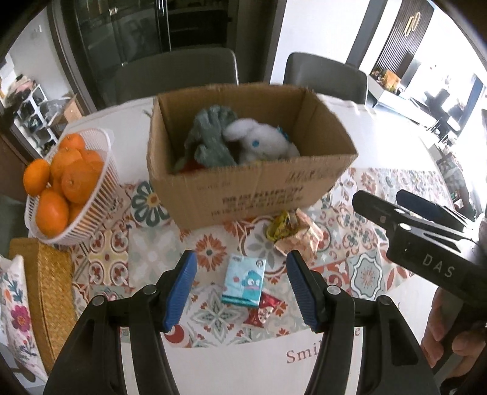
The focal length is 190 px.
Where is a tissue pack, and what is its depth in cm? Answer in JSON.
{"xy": [243, 283], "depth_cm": 23.7}
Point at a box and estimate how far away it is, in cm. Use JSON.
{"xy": [243, 194], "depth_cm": 21.0}
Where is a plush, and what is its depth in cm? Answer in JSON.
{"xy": [262, 142], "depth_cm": 26.7}
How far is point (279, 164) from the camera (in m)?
0.167
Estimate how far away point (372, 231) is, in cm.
31.3
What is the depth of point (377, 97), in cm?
164.3
